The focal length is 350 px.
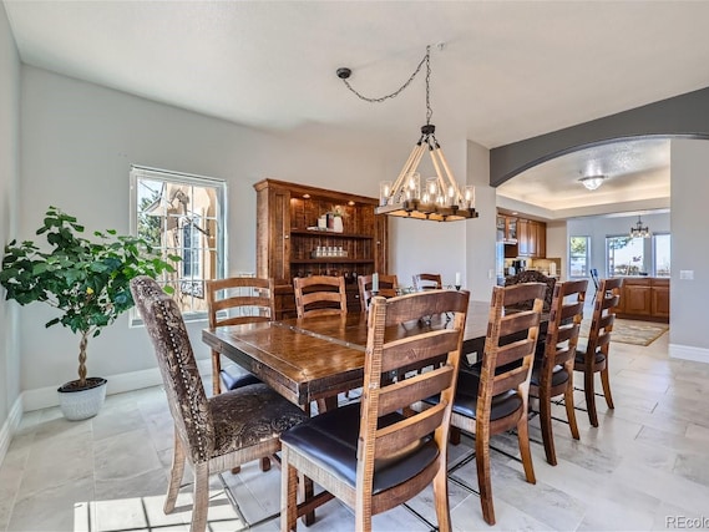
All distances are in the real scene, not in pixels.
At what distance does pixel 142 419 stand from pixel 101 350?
89cm

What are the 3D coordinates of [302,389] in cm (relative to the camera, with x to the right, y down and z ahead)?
(-18, 43, 122)

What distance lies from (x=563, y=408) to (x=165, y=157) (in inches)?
169

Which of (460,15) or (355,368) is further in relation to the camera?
(460,15)

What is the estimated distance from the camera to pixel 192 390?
1.29 metres

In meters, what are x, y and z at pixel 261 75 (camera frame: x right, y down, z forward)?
(-0.79, -1.60, 2.95)

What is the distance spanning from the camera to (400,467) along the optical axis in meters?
1.23

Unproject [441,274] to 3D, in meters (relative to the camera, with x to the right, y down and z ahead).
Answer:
(1.16, 0.12, 4.74)

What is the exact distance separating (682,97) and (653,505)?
3.53 metres

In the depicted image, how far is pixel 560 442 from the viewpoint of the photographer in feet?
7.67

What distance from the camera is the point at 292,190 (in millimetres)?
4019

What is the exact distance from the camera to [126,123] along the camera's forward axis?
3247 mm

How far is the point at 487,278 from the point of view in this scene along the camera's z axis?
187 inches

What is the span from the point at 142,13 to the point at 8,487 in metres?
2.83

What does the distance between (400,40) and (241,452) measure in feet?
8.82

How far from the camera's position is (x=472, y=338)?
72.9 inches

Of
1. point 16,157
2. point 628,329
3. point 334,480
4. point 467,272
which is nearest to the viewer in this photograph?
point 334,480

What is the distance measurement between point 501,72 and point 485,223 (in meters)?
2.09

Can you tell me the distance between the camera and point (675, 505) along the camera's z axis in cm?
175

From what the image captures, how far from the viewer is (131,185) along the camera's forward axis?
329 centimetres

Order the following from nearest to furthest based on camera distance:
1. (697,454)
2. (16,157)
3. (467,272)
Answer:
(697,454) < (16,157) < (467,272)

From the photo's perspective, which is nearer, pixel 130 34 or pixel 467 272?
pixel 130 34

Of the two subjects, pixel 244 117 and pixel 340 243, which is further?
pixel 340 243
